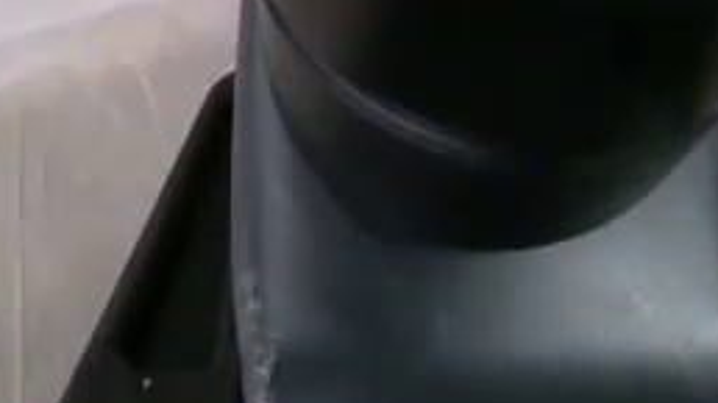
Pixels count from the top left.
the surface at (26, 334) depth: 0.164 m.
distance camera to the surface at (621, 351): 0.070 m.
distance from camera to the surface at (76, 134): 0.172 m.
